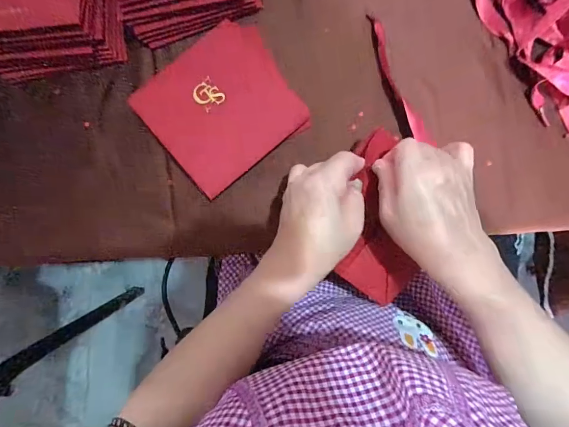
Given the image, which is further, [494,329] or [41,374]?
[41,374]

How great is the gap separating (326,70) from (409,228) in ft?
0.707

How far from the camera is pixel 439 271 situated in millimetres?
282

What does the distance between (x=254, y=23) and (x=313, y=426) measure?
40.0 cm

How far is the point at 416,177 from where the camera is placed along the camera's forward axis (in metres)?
0.274

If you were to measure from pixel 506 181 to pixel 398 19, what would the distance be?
8.85 inches

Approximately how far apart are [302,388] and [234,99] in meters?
0.289

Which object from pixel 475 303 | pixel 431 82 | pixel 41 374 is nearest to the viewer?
pixel 475 303

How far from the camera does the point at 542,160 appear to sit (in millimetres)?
368

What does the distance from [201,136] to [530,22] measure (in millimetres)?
378

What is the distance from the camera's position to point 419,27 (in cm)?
40.0

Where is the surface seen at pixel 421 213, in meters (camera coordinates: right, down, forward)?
(0.110, 0.000, 0.274)

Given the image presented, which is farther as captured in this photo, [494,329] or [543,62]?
[543,62]

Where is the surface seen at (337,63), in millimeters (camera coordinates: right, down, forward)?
(61, -173, 393)

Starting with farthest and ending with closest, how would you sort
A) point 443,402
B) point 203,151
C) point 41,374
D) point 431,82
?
point 41,374, point 431,82, point 203,151, point 443,402

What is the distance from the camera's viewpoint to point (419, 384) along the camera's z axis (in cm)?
21.4

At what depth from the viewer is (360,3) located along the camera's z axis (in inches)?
15.99

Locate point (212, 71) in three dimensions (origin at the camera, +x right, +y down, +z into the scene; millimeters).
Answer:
(-79, -155, 372)

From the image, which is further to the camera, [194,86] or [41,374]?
[41,374]

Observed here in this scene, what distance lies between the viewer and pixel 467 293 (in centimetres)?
27.7

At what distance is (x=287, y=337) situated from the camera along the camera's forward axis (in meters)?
0.354

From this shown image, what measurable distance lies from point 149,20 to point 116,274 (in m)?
0.711

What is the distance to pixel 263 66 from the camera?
0.386 m
